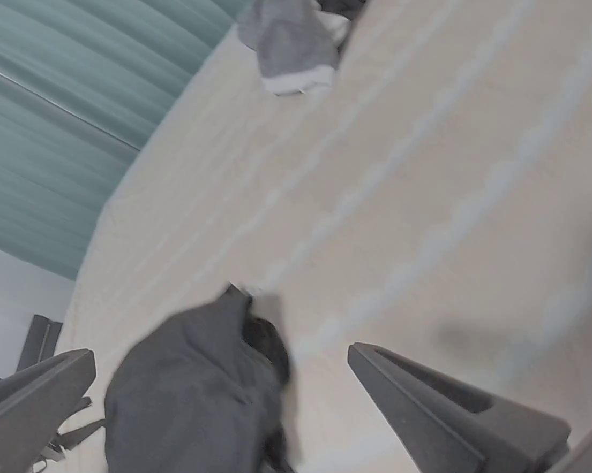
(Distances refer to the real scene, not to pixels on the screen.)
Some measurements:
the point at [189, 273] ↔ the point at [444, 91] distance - 347 mm
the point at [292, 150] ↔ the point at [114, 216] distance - 1004 mm
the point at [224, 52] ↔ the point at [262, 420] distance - 1054 mm
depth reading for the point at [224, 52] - 845 mm
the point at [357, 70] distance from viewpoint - 287 mm
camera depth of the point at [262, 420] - 165 mm
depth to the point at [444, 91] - 201 mm
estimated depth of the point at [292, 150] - 310 mm
